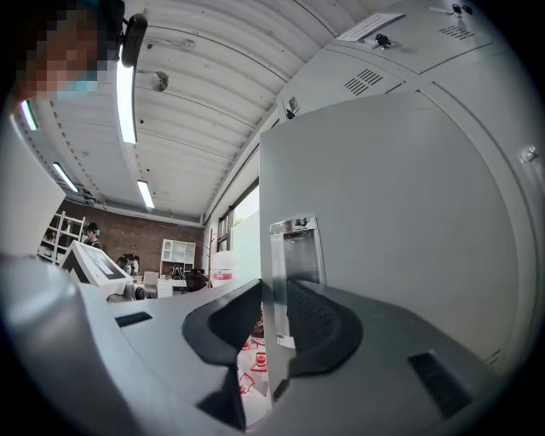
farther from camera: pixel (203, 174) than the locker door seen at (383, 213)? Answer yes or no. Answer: yes
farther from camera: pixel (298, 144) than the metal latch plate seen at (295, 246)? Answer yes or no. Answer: yes
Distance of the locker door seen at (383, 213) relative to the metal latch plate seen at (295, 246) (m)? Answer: roughly 0.080 meters
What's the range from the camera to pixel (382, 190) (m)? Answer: roughly 0.090 meters
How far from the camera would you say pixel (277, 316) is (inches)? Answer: roughly 4.0 inches
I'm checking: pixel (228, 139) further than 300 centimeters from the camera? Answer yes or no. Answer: no
